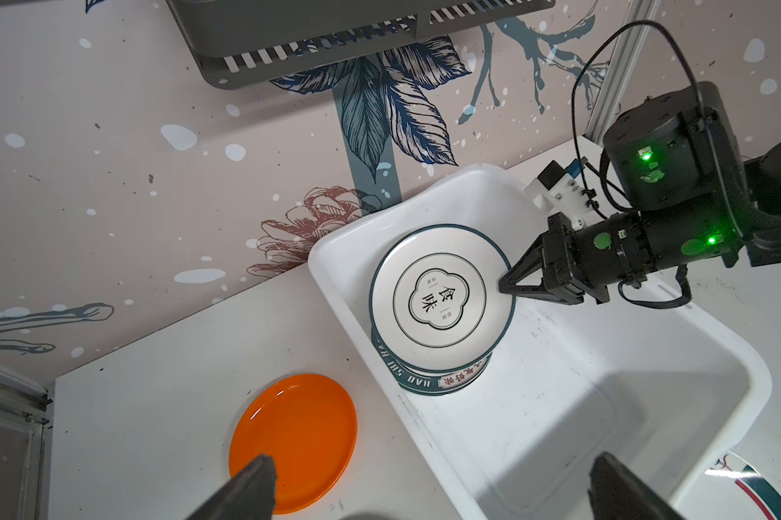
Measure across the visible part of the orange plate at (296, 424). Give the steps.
Actual size ≈ 14.6 cm
Opposite edges: (253, 402), (339, 477)
Size in pixels = sqrt((339 - 253)^2 + (477 - 402)^2) = 114 px
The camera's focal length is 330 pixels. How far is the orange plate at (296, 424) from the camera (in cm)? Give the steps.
Distance from the camera = focal length * actual size / size in pixels = 330 * 14.6 / 114 = 42.3 cm
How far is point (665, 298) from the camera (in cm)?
36.0
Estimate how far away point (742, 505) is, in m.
0.363
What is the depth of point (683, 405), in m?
0.372
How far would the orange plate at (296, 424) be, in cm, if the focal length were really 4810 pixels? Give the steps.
Distance from the camera = focal length * actual size / size in pixels = 4810 * 14.6 / 114 = 616.0 cm
